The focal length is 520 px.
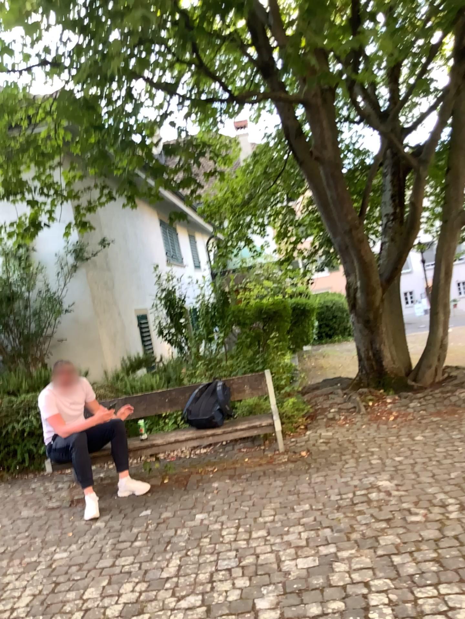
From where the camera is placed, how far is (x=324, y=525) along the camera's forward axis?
10.2 feet

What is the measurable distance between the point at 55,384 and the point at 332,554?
2.50 m

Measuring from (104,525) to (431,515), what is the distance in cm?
224

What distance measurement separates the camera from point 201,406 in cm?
461

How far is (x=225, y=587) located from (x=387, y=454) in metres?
2.16

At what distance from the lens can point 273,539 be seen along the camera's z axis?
9.92 ft

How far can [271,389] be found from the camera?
4.69 metres

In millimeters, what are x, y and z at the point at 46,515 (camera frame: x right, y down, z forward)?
(-1505, 1727, 4184)

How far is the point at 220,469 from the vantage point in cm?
470

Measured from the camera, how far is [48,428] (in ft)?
13.5

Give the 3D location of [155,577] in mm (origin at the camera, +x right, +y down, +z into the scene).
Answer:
(-413, 1490, 2785)

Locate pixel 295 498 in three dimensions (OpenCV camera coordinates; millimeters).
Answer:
(455, 1387, 3652)

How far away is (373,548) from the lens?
8.93 ft

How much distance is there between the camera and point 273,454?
484 cm

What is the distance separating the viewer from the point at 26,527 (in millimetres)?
3967
